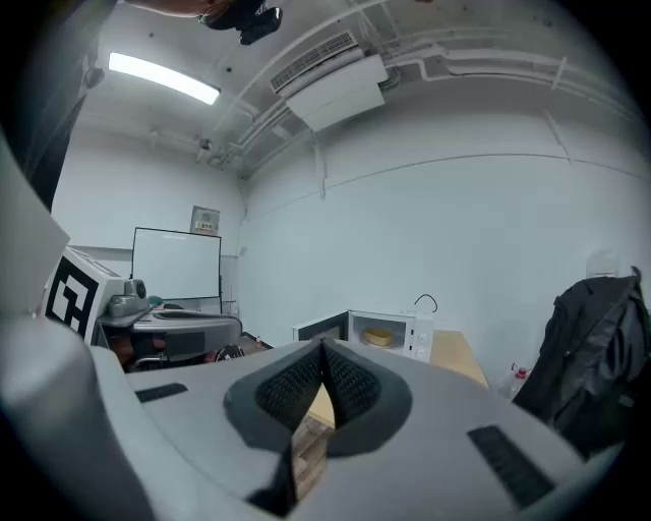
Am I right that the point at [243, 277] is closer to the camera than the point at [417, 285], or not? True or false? False.
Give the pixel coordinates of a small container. [379, 336]
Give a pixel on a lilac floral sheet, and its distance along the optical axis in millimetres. No lilac floral sheet in view, so I can't say.
